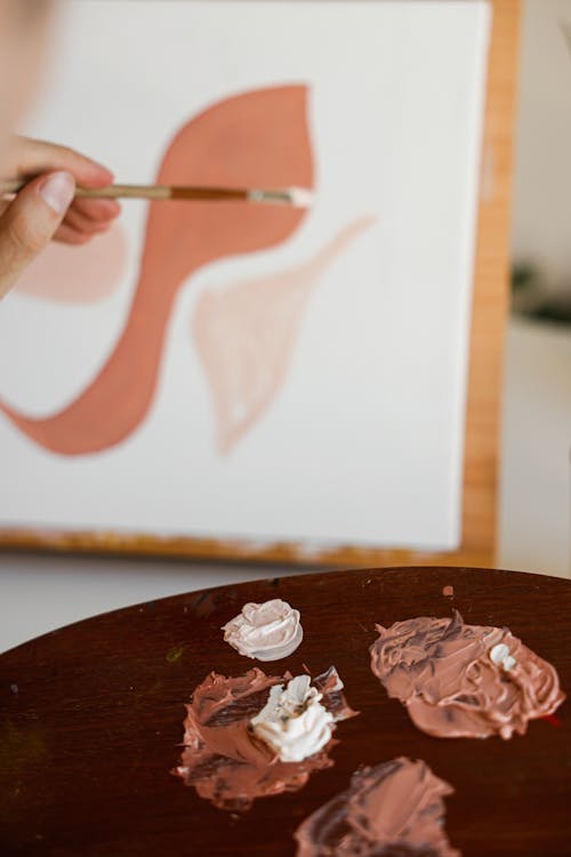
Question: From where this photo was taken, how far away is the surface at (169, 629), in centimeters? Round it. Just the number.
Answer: 72

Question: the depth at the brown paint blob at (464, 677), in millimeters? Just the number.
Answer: 679

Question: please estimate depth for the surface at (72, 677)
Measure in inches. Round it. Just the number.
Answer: 28

